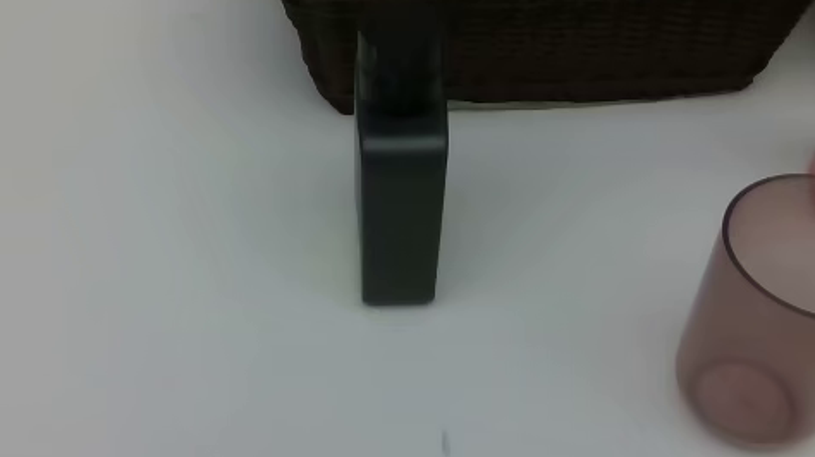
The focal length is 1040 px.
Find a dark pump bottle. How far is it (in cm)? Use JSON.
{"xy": [399, 66], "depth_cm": 38.2}
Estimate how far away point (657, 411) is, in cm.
43.7
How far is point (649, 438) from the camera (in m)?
0.428
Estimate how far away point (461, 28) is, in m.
0.490
